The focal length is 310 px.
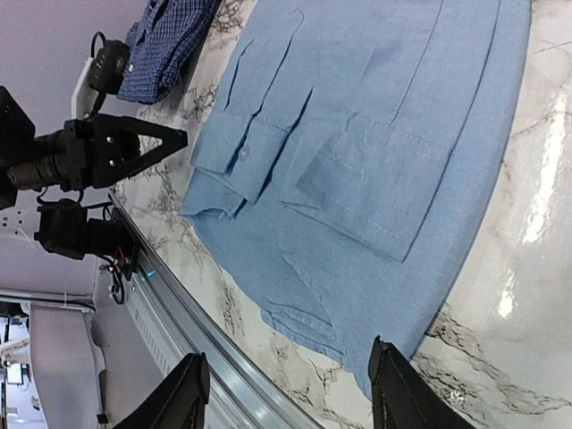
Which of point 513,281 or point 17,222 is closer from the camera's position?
point 513,281

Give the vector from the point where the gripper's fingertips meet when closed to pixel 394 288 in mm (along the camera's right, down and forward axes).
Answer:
(55, -15, 45)

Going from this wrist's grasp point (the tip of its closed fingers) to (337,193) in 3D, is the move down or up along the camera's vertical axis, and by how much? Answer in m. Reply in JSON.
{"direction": "up", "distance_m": 0.062}

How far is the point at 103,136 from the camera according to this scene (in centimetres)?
23.8

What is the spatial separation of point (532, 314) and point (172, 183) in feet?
1.203

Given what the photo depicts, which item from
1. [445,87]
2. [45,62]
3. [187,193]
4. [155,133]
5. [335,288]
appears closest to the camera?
[445,87]

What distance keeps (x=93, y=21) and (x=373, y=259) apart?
72.7 cm

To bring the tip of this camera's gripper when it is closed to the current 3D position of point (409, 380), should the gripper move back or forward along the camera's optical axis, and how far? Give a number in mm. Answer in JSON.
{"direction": "back", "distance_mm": 24}

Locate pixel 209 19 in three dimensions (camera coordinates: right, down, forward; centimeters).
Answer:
(-10.1, -28.1, 38.1)

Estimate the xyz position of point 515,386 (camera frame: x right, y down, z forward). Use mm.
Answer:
(102, 75, 91)

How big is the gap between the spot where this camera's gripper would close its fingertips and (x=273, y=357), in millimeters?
115

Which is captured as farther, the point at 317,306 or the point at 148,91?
the point at 148,91

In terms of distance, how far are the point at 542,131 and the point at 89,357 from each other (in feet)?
2.523

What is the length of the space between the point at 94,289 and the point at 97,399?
0.273m

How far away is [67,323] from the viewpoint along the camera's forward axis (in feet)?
1.903

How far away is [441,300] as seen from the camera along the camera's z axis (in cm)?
12.3

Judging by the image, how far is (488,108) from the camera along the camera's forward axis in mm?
114

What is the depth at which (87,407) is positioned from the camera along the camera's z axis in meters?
0.506

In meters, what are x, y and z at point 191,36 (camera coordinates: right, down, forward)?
(-0.120, -0.242, 0.365)

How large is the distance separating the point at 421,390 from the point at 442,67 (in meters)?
0.146

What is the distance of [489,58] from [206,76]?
0.321 m

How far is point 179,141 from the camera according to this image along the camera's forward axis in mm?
263

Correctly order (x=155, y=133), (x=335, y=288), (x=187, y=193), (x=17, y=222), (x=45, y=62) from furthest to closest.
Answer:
(x=45, y=62) → (x=17, y=222) → (x=187, y=193) → (x=155, y=133) → (x=335, y=288)

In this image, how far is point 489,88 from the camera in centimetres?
11.4

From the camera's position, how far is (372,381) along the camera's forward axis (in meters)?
0.096

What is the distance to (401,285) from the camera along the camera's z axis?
5.36 inches

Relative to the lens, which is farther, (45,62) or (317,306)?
(45,62)
